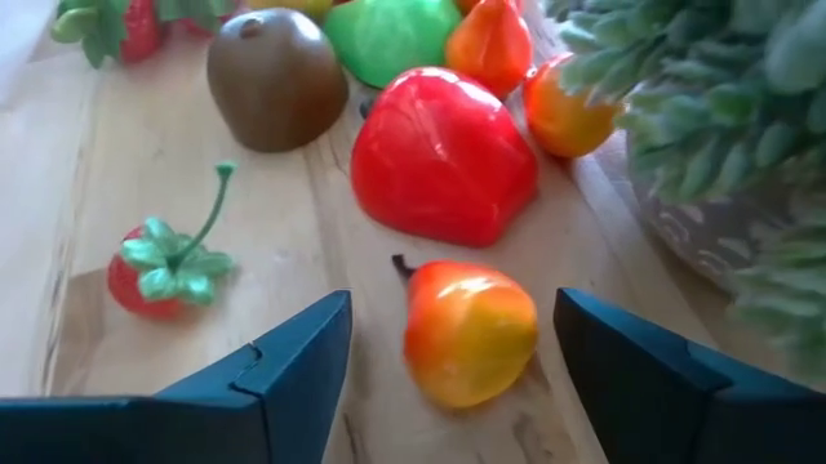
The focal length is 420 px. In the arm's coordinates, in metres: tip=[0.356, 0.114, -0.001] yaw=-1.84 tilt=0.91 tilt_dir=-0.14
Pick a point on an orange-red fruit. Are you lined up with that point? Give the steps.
Orange-red fruit: pixel (470, 331)
Going straight down, the gripper lands at: (461, 302)
Offset right in the picture ≈ 0.003 m
Offset up in the picture ≈ -0.015 m
Picture right, in the arm's axes = (cos(yaw), sin(yaw)) = (cos(-1.84), sin(-1.84)) = (-0.266, -0.964)
Picture up, in the arm's axes = (-sin(yaw), cos(yaw)) = (0.964, -0.266)
Move = offset right × picture right + offset up × picture up = 0.003 × (-0.266, -0.964) + (-0.015) × (0.964, -0.266) = (-0.015, 0.001) m
New position = tip + move = (0.356, 0.114) + (-0.015, 0.001) = (0.341, 0.115) m
Distance to move = √((-0.015)² + 0.001²) = 0.015 m
Lined up (within 0.02 m)? 0.015 < 0.02, so yes
